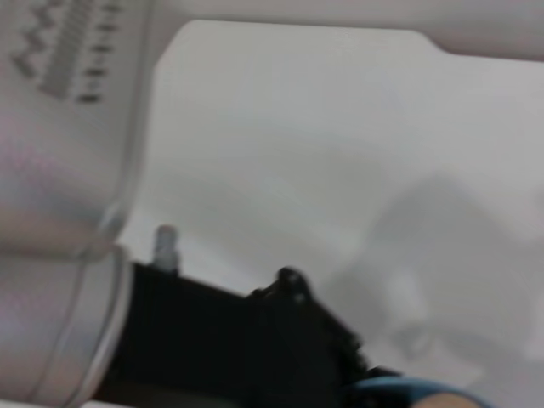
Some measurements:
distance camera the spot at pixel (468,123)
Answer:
about 42.4 cm
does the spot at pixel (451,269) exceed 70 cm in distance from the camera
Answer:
no
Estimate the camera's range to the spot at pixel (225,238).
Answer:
about 52.0 cm
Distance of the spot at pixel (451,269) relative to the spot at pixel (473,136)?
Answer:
about 11.3 cm
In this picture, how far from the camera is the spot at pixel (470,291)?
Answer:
about 36.4 cm
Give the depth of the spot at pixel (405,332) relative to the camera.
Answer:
about 37.6 cm
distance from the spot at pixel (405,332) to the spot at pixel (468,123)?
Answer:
about 17.8 cm
